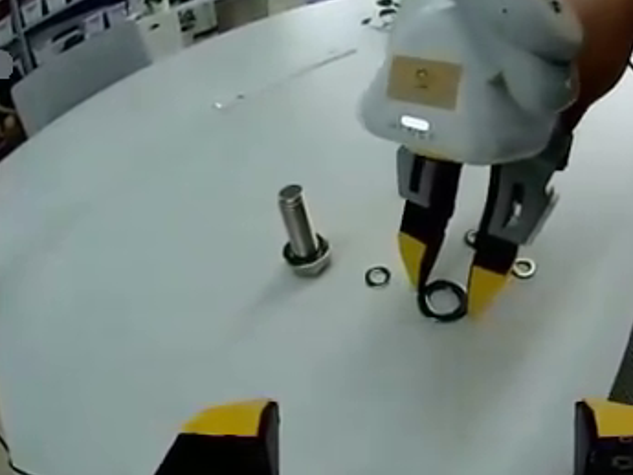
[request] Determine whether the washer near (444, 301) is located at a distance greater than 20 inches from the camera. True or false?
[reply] False
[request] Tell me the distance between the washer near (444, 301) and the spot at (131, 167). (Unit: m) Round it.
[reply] 0.45 meters
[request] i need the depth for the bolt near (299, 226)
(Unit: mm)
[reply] 268 millimeters
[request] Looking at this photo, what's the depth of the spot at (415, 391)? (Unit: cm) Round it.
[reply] 21 centimeters
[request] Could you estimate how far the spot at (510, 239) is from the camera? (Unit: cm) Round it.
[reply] 19 centimeters
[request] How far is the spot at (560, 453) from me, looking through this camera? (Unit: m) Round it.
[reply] 0.16 meters
